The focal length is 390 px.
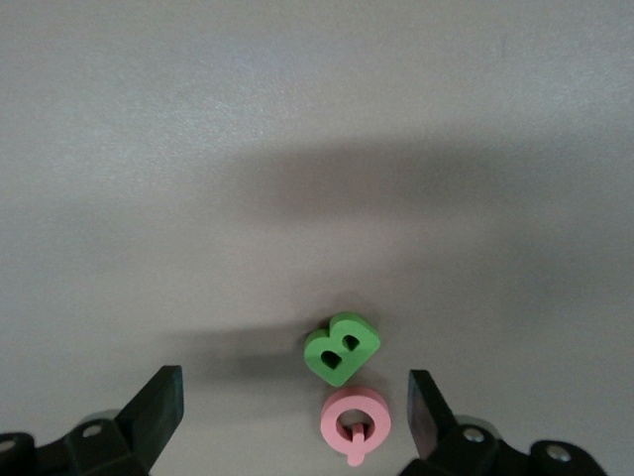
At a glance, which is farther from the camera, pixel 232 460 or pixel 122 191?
pixel 232 460

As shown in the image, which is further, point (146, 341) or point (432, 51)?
point (146, 341)

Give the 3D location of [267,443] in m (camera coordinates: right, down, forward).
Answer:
(-0.026, 0.101, 0.191)

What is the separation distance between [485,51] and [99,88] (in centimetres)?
15.5

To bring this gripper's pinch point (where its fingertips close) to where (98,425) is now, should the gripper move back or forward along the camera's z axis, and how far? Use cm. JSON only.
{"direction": "back", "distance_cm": 5.9}

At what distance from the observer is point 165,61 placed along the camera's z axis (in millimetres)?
152

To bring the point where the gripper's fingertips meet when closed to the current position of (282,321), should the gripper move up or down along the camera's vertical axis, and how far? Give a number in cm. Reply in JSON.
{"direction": "up", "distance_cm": 2.6}

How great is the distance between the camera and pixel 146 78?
0.502ft

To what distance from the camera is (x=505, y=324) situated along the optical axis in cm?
17.6

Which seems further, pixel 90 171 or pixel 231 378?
pixel 231 378

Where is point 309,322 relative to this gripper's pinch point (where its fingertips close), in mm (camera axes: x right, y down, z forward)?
(5, -25, 12)

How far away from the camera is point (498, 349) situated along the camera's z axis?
0.179 meters

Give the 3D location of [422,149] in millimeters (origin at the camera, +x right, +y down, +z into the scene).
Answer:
(42, -39, 159)

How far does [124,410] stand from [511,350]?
6.40 inches

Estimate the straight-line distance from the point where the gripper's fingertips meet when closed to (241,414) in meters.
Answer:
0.042

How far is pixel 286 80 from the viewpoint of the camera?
153 mm

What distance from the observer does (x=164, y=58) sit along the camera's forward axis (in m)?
0.151

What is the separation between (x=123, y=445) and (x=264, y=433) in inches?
4.15

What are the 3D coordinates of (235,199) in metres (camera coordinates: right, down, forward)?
(-0.036, -0.018, 0.164)

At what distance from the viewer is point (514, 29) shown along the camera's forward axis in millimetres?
149

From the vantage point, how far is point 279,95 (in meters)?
0.154

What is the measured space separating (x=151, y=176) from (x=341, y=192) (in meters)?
0.081

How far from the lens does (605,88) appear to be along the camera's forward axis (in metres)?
0.154

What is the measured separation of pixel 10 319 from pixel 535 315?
24.2 centimetres

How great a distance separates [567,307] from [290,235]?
13.1 cm
